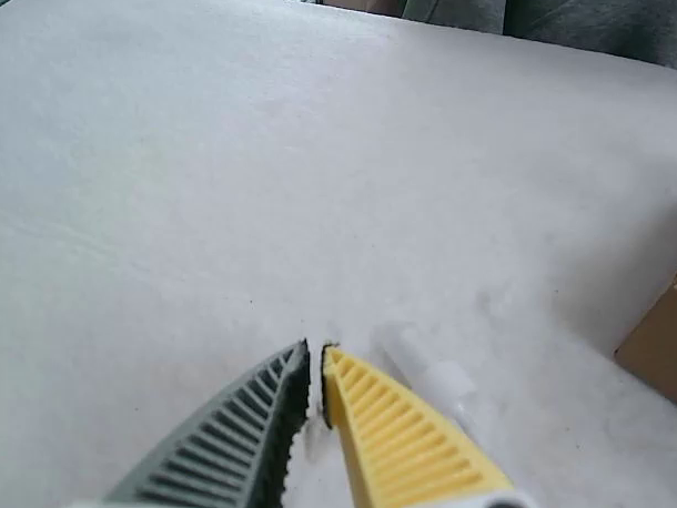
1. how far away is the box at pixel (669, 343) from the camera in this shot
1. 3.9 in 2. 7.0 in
2
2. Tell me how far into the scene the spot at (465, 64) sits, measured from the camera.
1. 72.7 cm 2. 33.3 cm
2
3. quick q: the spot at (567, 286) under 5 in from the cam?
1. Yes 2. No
2
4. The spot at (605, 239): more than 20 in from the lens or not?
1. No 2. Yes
1
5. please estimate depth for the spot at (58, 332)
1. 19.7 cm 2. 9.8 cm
1
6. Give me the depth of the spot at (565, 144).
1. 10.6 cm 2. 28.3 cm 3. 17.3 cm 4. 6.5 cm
2
